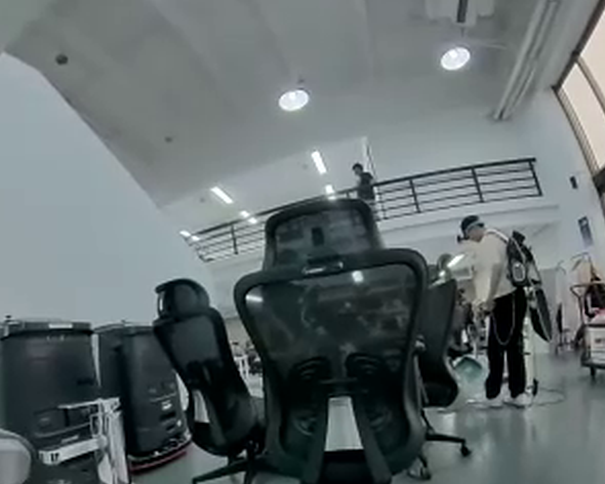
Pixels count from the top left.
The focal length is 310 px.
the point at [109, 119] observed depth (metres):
4.89
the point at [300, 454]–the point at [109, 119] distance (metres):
5.99
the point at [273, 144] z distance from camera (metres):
6.40
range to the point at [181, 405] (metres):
1.93
